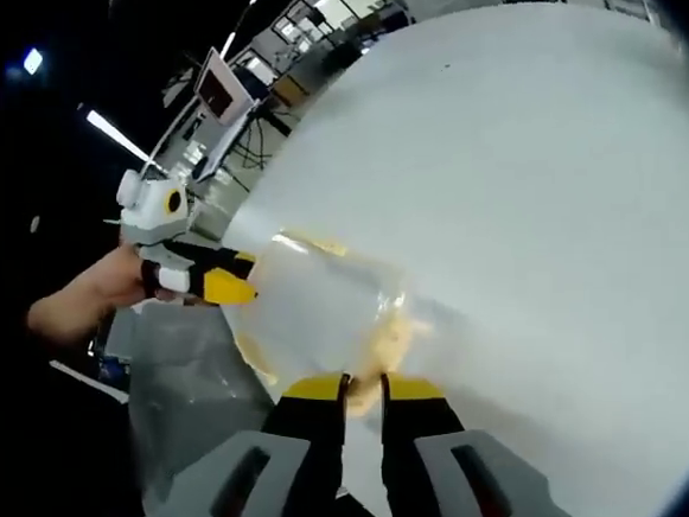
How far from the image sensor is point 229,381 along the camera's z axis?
31.2 cm

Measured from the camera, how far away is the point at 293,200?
443 mm

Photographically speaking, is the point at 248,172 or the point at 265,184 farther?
the point at 248,172

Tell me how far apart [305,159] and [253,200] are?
0.20m

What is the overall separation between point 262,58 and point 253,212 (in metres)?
5.63

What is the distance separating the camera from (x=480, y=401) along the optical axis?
0.424ft

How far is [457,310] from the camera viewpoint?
0.565ft

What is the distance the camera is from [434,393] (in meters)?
0.08

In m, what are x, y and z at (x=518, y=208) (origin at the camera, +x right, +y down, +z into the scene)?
(0.143, -0.043, 0.169)

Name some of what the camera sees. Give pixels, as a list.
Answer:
- container (323,313)
- white table (560,153)

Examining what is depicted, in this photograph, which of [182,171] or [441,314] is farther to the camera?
[182,171]

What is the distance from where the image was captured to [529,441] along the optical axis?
3.62 inches

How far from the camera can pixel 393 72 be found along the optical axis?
0.47 m

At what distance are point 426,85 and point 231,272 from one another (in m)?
0.42

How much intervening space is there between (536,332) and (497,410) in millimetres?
58

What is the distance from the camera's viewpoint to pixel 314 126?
1.939 ft

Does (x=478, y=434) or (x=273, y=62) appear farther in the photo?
(x=273, y=62)

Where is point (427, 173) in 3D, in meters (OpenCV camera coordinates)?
(0.090, -0.094, 0.255)
